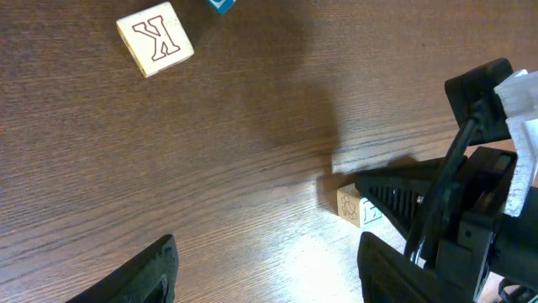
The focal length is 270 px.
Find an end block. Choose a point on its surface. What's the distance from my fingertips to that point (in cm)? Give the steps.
Where the fingertips would meet: pixel (267, 248), depth ≈ 9.5 cm
End block: pixel (353, 204), depth ≈ 24.5 cm
Ahead = object depth - fingertip depth = 24.5 - 9.5 = 15.0 cm
Right of the fingertips ≈ 7.6 cm
Down from the fingertips ≈ 1.4 cm
Straight-line distance = √(ahead² + right² + down²) = √(15.0² + 7.6² + 1.4²) = 16.9 cm
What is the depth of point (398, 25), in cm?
27.0
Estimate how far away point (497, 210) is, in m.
0.14
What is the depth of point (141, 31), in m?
0.15
